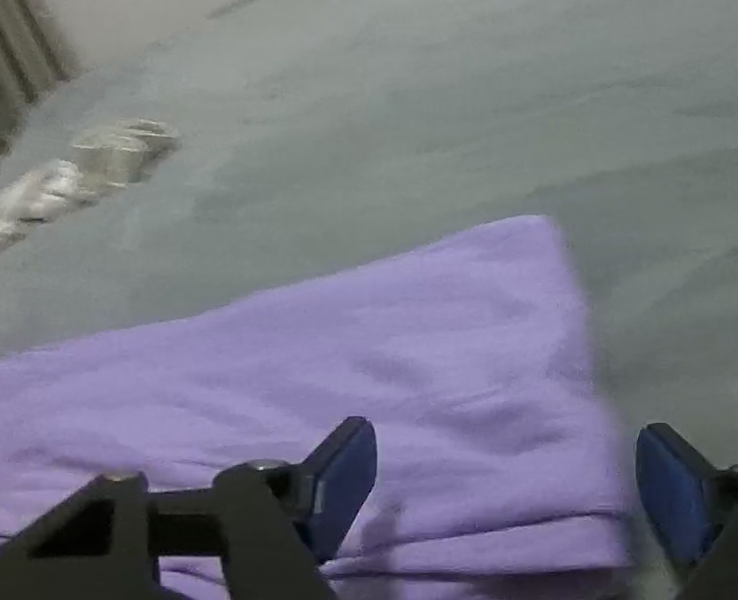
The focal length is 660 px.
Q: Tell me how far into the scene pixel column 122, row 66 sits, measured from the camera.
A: 51.9 inches
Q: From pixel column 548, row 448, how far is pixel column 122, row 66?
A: 55.6 inches
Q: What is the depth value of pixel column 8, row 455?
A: 10.8 inches
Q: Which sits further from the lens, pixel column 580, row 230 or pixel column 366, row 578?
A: pixel column 580, row 230
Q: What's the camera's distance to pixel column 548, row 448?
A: 6.2 inches
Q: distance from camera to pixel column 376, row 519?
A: 6.6 inches
